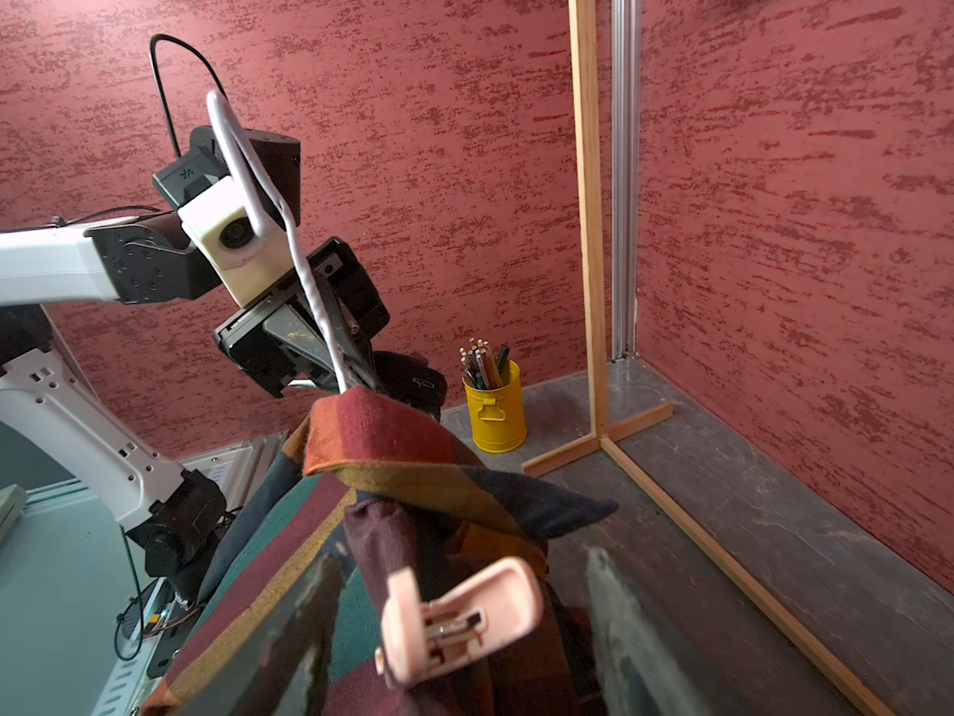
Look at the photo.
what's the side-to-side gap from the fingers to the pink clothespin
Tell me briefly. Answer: 0.1 cm to the left.
